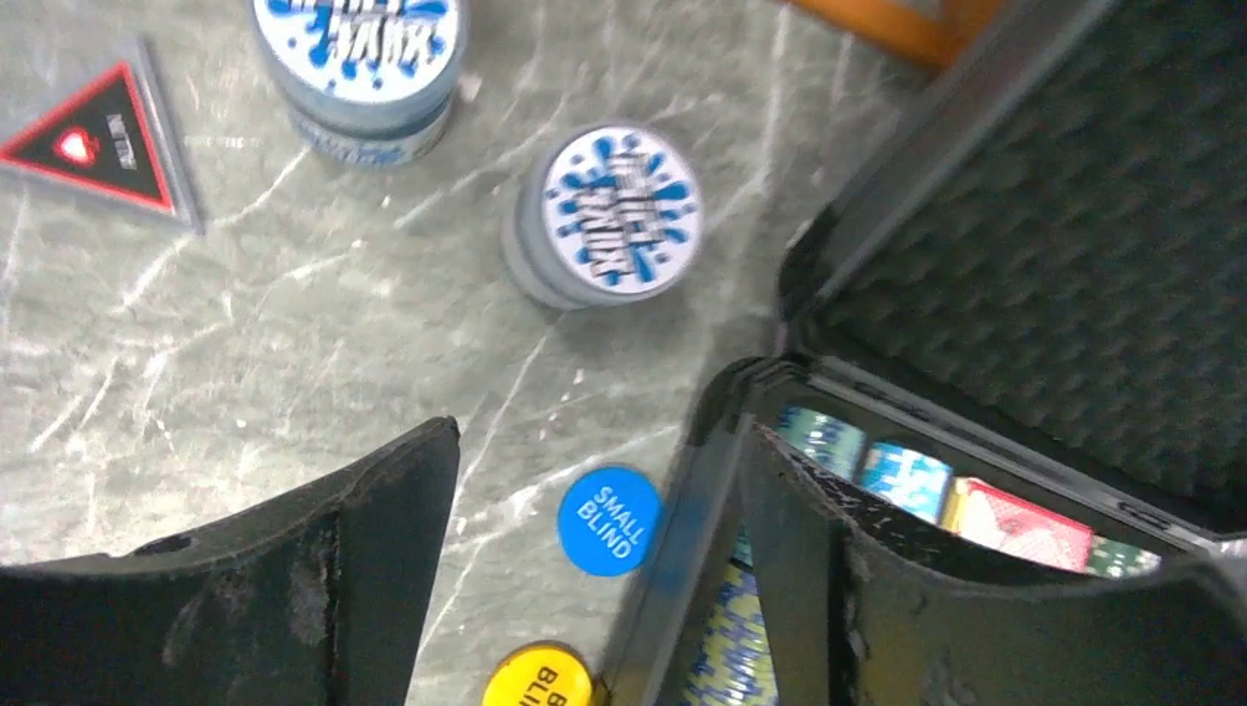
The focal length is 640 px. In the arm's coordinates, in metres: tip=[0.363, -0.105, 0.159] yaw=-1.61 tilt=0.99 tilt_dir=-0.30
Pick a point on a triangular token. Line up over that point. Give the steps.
Triangular token: at (97, 147)
Where the gripper would land: (493, 413)
Error right in the image: about -0.144 m
Error up in the image: about 0.093 m
Image right, in the arm's axes = (cos(yaw), sin(yaw)) = (cos(-1.61), sin(-1.61)) = (-0.039, -0.999)
Image up, in the arm's axes = (-sin(yaw), cos(yaw)) = (0.999, -0.039)
Move = error right * image right + error up * image up = -0.144 * (-0.039, -0.999) + 0.093 * (0.999, -0.039) = (0.099, 0.140) m
Target = tip + move = (0.363, -0.105) + (0.099, 0.140) = (0.462, 0.035) m
Length of the move = sqrt(0.099^2 + 0.140^2) = 0.171 m
Lined up before the move (within 0.02 m)? 0.171 >= 0.02, so no
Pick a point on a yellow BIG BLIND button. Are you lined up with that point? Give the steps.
Yellow BIG BLIND button: at (543, 677)
Where the gripper would land: (493, 413)
Error right in the image: about 0.025 m
Error up in the image: about -0.118 m
Image right, in the arm's axes = (cos(yaw), sin(yaw)) = (cos(-1.61), sin(-1.61)) = (-0.039, -0.999)
Image up, in the arm's axes = (-sin(yaw), cos(yaw)) = (0.999, -0.039)
Move = error right * image right + error up * image up = 0.025 * (-0.039, -0.999) + (-0.118) * (0.999, -0.039) = (-0.119, -0.020) m
Target = tip + move = (0.363, -0.105) + (-0.119, -0.020) = (0.244, -0.125) m
Length of the move = sqrt((-0.119)^2 + (-0.020)^2) = 0.121 m
Lined up (within 0.02 m)? 0.121 >= 0.02, so no
